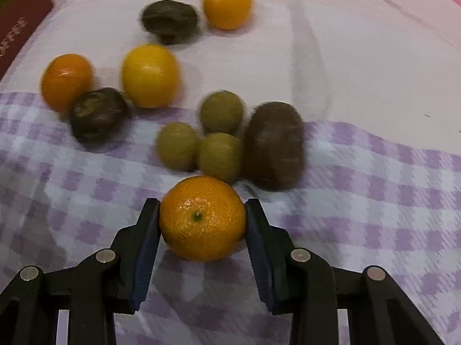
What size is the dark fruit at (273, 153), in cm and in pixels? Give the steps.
True span ≈ 4.1 cm
Endpoints: (272, 190), (275, 102)
Span in pixels = √((275 - 272)² + (190 - 102)²) = 88 px
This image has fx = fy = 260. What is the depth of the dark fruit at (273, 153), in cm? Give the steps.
Depth = focal length × true span / span in pixels = 260 × 4.1 / 88 = 12.1 cm
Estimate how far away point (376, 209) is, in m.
0.12
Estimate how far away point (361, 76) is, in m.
0.15
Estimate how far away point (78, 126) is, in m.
0.14
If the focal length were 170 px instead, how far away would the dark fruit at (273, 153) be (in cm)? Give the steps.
Depth = focal length × true span / span in pixels = 170 × 4.1 / 88 = 7.9 cm
